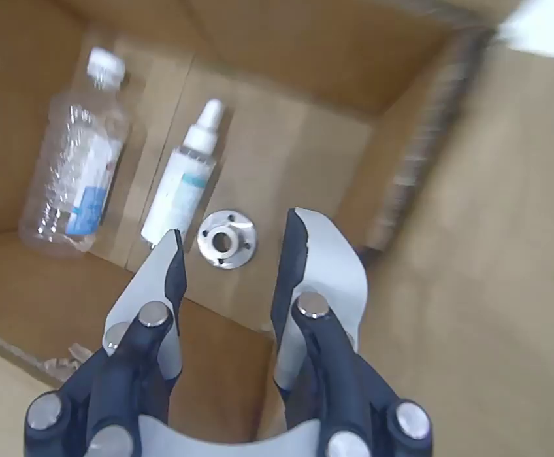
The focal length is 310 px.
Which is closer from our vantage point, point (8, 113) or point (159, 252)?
point (159, 252)

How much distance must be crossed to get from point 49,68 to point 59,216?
14.0cm

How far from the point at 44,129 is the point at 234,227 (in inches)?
8.44

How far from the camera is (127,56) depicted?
0.928ft

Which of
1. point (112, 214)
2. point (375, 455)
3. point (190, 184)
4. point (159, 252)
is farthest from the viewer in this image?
point (112, 214)

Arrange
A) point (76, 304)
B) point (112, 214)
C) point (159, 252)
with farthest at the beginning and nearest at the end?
1. point (112, 214)
2. point (76, 304)
3. point (159, 252)

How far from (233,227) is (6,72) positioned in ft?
0.76

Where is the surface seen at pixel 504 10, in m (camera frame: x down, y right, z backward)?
(-0.078, 0.082, -0.116)

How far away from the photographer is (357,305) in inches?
3.76

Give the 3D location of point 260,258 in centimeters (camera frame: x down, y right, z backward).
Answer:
(2.8, -1.8, -29.4)

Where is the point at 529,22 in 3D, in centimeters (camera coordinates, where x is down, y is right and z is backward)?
(-16.1, 19.8, -25.3)

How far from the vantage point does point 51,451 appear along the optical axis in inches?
2.16

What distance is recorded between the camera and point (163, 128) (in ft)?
0.95

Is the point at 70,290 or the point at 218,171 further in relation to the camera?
the point at 218,171

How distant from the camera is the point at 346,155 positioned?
0.906ft

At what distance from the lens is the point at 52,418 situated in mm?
59

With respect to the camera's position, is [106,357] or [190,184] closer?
[106,357]

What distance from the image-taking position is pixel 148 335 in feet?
0.25

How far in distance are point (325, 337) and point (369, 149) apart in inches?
8.25

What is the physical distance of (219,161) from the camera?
11.39 inches

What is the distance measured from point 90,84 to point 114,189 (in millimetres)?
104

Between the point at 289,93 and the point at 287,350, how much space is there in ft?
0.79

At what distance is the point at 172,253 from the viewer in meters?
0.11
